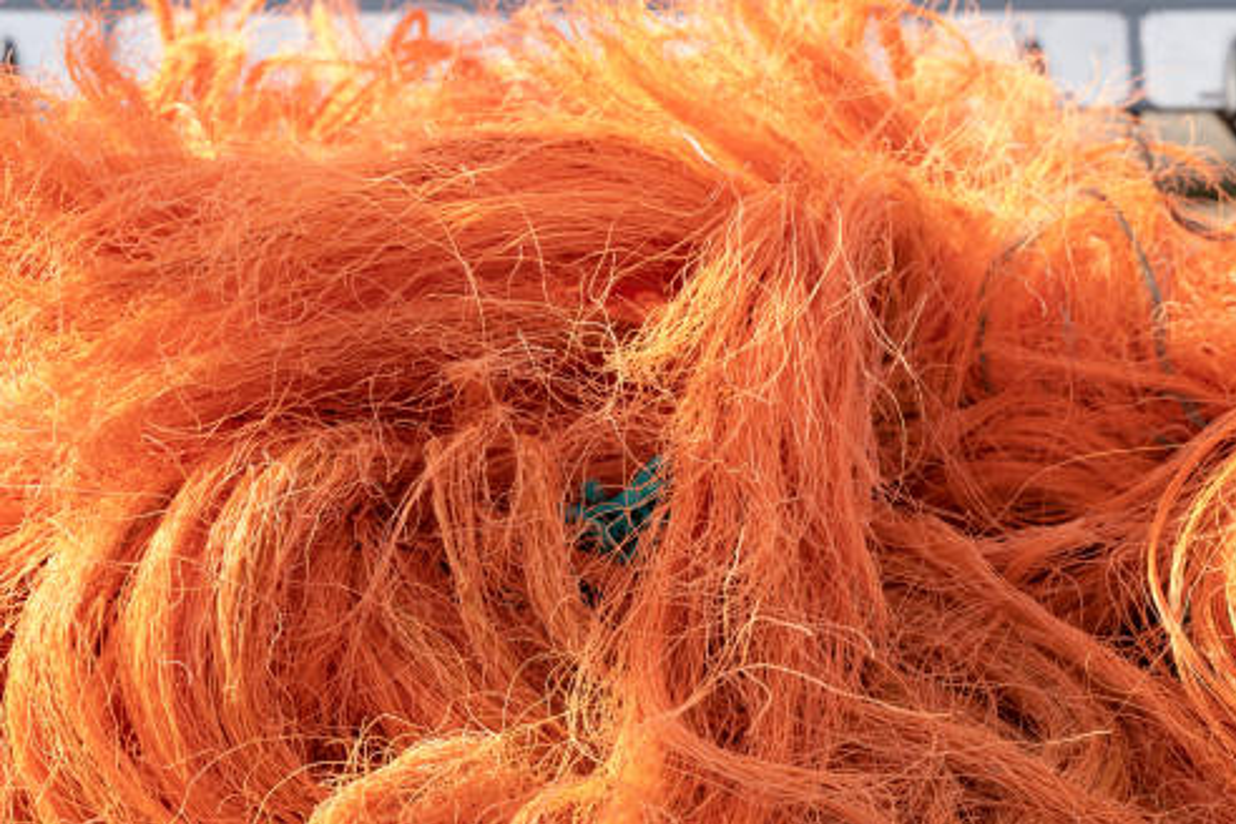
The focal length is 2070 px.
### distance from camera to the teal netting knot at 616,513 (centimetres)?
119.4 centimetres

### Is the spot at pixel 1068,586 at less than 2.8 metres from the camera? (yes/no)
yes

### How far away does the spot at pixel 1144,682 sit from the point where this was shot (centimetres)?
116.6 centimetres

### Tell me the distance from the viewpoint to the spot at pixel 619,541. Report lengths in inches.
46.9 inches

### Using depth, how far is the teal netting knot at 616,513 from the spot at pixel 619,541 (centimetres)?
1.6 centimetres

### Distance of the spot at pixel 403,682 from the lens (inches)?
44.5 inches

